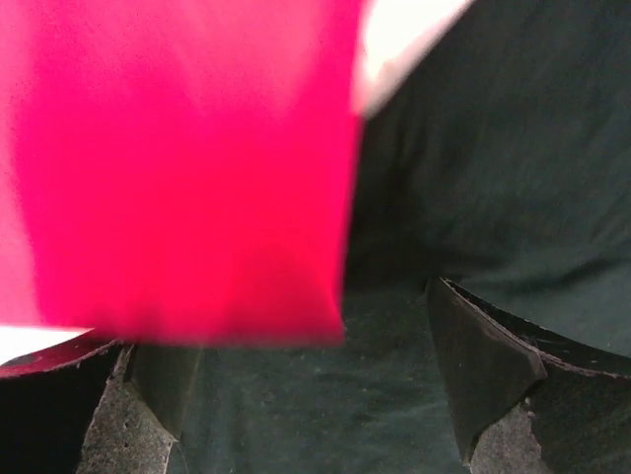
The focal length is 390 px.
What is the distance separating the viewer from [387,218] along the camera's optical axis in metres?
0.140

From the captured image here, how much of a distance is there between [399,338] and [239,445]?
0.326 ft

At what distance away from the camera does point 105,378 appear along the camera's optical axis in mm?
78

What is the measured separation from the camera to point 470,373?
10.6 centimetres

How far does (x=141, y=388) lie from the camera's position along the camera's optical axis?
3.64 inches

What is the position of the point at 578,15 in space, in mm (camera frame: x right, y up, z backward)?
(76, 66, -112)

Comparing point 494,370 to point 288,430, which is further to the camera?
point 288,430

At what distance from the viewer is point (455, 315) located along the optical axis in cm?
11.8

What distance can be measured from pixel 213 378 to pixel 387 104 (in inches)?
5.34

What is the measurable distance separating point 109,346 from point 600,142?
0.157m

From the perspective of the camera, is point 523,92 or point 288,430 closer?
point 523,92

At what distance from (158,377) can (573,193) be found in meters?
0.146

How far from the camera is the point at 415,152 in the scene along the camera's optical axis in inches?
5.10

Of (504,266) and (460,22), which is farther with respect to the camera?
(504,266)

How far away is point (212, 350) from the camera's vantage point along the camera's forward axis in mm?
165

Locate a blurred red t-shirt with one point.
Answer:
(178,168)

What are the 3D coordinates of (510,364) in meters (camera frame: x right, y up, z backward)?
(0.042, -0.028, -0.084)

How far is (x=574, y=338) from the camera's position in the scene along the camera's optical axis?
0.542ft
